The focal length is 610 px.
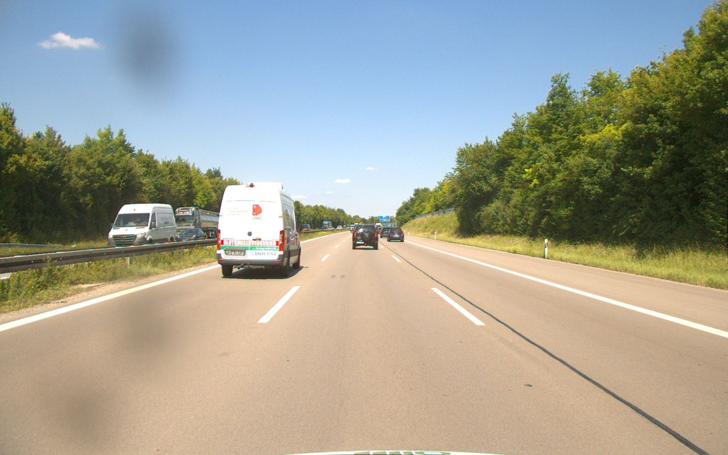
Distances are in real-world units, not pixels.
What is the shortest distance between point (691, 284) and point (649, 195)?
1290cm

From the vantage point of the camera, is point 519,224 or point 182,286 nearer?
point 182,286

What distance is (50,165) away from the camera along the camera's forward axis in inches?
2216

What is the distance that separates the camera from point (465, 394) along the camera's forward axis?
5.66 metres

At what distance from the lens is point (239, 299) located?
41.9 feet

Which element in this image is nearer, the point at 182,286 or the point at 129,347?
the point at 129,347

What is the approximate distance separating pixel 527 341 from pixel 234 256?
31.4ft

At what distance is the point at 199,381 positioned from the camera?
6.01 metres

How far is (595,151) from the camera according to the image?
35956 millimetres

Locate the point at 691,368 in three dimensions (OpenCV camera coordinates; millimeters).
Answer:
(3589, 1542, 6828)

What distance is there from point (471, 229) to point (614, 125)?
131ft

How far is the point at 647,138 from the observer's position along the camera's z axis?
28537mm

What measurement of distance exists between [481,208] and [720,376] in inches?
2216

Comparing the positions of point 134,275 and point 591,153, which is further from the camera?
point 591,153

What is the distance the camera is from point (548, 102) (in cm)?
5339

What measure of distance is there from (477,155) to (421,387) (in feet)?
205

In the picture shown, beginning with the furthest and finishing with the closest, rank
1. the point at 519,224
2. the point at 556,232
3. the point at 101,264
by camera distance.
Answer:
the point at 519,224 → the point at 556,232 → the point at 101,264

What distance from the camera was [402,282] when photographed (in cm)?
1687

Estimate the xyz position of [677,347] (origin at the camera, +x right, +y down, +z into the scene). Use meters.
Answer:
(4.06, 1.56, 8.09)

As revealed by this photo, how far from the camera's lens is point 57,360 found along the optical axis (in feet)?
22.5

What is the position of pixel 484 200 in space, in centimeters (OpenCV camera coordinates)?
(1260, -248, 6761)

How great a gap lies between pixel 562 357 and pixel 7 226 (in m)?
55.6

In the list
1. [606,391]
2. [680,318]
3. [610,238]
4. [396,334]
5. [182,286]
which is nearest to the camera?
[606,391]
